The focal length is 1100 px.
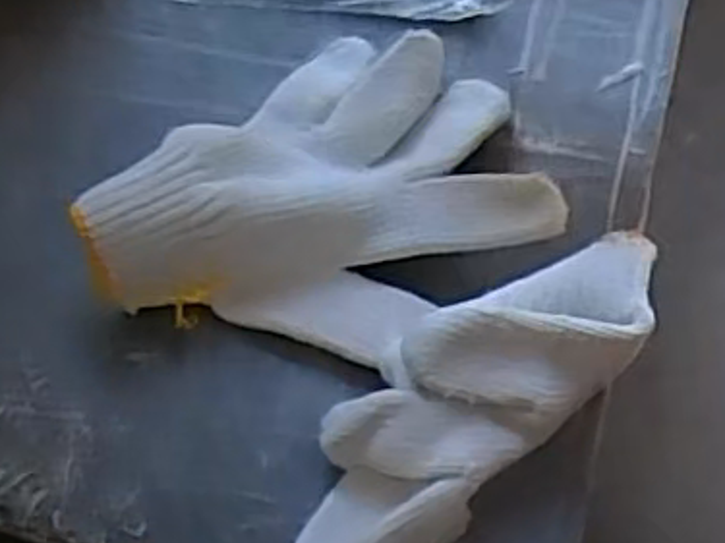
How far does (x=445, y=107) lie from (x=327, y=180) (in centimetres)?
6.2

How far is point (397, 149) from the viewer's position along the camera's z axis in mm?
442

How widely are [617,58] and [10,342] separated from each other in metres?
0.277

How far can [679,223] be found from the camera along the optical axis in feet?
3.636

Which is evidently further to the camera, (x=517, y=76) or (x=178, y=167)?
(x=517, y=76)

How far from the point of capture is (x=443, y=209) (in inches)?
16.55

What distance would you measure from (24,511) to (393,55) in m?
0.229

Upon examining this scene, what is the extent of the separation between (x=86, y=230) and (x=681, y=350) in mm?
750

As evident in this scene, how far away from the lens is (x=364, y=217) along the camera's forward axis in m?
0.417

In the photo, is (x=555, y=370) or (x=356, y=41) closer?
(x=555, y=370)

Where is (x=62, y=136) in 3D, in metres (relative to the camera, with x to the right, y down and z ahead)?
(-0.127, -0.057, 0.463)

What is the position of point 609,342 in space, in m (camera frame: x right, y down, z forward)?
(0.085, 0.024, 0.379)

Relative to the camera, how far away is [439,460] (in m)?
0.378

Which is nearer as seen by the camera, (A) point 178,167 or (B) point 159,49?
(A) point 178,167

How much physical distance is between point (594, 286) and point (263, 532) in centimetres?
15.1

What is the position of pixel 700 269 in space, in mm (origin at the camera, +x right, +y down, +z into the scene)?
(325, -2, 1068)

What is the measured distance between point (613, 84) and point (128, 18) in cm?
21.0

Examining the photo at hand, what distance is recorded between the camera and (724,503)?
999 millimetres

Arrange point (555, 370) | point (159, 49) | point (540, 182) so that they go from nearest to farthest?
point (555, 370), point (540, 182), point (159, 49)

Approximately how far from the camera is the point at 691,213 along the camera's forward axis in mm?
1116

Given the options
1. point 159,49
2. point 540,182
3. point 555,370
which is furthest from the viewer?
point 159,49

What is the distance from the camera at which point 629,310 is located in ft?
1.238

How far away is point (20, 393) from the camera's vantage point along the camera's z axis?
0.425 meters
